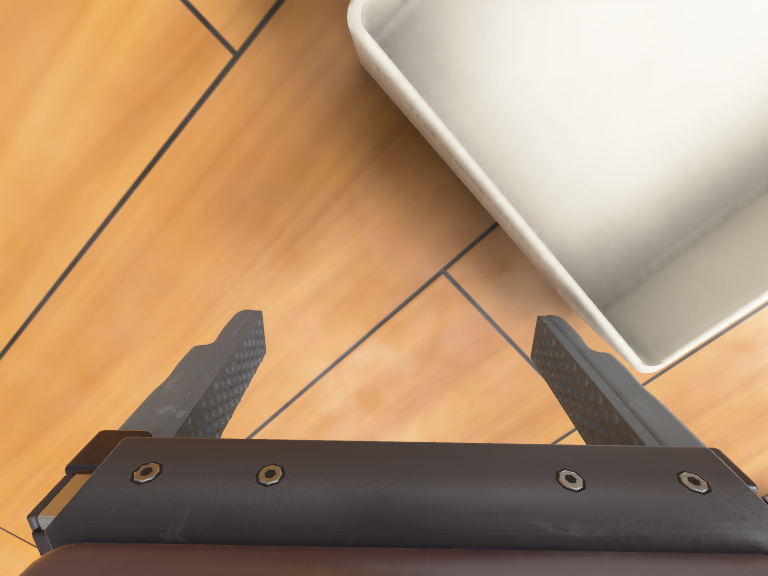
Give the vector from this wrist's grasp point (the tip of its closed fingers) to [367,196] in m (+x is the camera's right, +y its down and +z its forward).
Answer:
(-0.014, -0.062, 0.021)

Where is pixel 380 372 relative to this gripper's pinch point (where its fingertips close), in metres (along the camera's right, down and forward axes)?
(-0.008, 0.028, 0.057)

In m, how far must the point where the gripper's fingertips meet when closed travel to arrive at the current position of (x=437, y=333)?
0.053

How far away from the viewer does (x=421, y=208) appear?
186 millimetres

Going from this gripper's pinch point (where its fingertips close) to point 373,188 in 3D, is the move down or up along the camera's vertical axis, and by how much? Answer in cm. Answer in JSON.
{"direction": "up", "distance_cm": 6.5}

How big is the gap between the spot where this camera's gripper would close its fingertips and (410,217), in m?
0.058

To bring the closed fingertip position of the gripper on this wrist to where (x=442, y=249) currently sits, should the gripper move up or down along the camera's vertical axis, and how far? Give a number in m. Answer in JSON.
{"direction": "up", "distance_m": 0.038}

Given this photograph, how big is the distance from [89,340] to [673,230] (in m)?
0.300

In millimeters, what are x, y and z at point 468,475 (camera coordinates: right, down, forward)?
(14, 32, 67)

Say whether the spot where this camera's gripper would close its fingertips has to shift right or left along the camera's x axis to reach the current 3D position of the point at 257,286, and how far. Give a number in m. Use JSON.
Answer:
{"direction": "left", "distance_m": 0.071}

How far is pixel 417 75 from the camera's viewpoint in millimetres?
161

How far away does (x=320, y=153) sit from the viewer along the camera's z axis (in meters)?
0.177

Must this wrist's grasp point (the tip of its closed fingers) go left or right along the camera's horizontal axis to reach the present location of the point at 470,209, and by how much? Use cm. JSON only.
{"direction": "right", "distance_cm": 3.5}

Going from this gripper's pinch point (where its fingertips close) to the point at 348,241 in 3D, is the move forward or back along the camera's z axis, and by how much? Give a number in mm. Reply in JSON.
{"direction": "forward", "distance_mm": 29}

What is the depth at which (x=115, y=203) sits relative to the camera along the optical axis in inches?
7.29

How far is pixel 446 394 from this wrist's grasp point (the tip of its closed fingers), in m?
0.080

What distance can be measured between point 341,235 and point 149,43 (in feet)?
0.362

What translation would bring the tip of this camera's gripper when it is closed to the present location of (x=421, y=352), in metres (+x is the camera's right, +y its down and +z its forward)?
(0.014, 0.016, 0.052)

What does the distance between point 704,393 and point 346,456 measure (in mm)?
246

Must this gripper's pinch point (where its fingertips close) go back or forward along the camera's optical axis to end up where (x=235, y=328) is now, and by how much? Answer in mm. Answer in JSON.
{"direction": "back", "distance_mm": 21}
